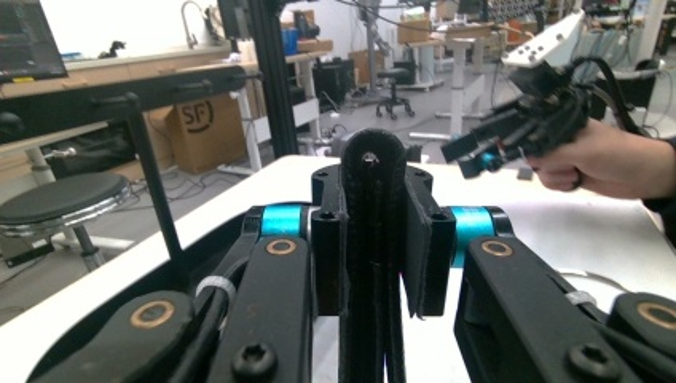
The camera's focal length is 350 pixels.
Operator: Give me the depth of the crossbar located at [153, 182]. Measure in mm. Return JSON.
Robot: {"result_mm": 289}
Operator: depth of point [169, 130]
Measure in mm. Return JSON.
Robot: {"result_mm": 2511}
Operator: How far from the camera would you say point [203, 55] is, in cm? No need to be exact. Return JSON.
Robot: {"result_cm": 264}
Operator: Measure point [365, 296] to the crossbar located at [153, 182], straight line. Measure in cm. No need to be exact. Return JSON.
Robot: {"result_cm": 26}
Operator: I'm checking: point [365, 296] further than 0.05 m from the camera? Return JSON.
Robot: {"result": true}
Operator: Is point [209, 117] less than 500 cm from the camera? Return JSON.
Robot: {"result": true}
